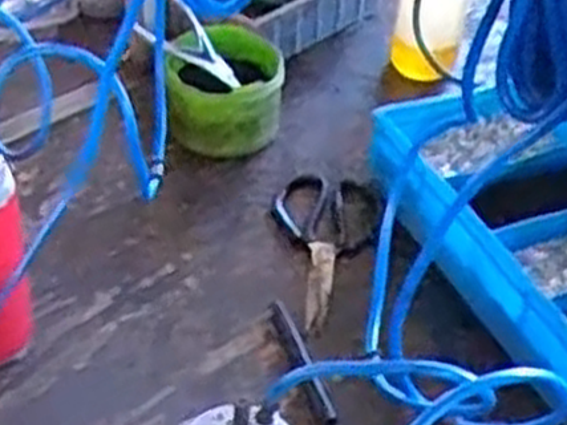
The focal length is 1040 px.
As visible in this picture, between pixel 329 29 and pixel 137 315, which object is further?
pixel 329 29

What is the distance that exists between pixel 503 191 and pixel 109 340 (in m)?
0.372

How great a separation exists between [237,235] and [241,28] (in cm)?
22.6

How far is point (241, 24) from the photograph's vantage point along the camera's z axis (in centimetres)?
103.1

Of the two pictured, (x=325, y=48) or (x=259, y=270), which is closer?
(x=259, y=270)

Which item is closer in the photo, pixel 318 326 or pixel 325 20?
pixel 318 326

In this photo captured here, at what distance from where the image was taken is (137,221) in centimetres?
94.4

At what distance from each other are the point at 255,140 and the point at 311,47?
0.208 metres

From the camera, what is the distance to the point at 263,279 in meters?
0.908

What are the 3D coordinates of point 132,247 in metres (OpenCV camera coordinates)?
(-0.135, 0.031, 0.922)

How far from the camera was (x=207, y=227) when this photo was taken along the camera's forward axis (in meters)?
0.949

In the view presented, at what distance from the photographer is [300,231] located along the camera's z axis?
95.4cm

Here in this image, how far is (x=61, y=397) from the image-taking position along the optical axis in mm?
808

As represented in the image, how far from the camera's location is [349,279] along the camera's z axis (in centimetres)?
90.4

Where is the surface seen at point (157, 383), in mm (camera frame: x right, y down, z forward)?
(-101, 136, 825)

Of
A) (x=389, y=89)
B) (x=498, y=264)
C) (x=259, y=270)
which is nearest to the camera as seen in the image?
(x=498, y=264)

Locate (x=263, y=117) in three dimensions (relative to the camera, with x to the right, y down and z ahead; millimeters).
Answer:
(-19, -92, 1006)

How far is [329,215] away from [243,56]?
196 millimetres

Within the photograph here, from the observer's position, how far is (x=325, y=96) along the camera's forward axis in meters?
1.096

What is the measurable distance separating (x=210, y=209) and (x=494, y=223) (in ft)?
0.847

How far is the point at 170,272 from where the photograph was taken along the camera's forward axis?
2.971 feet

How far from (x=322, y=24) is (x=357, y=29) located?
0.192 feet

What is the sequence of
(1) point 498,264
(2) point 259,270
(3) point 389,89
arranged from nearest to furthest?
(1) point 498,264 < (2) point 259,270 < (3) point 389,89
